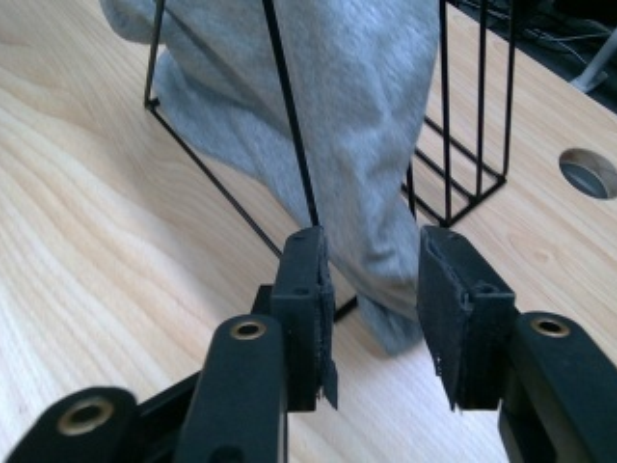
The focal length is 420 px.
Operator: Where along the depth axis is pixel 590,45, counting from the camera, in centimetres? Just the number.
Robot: 155.7
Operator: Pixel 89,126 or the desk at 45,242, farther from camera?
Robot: pixel 89,126
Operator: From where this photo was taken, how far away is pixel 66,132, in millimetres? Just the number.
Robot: 270
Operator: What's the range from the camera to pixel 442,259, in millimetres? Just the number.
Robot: 85
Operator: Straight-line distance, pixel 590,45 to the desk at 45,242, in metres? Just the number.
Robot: 1.963
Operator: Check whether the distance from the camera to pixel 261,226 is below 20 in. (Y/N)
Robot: Y
